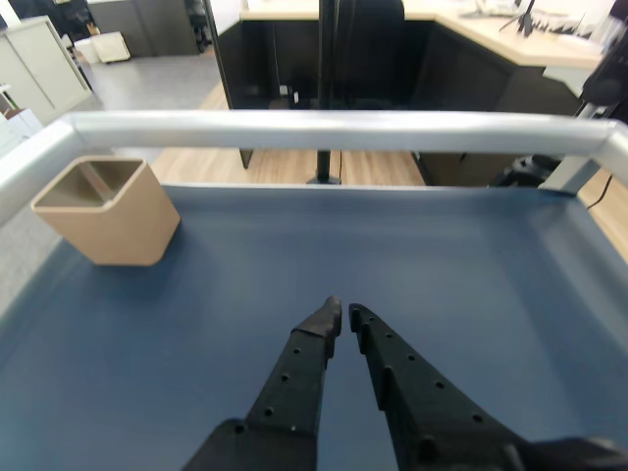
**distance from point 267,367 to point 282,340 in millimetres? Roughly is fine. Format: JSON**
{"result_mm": 32}

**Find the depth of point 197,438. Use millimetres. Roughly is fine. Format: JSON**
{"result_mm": 232}

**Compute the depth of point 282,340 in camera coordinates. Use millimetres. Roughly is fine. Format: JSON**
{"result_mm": 288}

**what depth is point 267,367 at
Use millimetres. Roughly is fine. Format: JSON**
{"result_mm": 271}

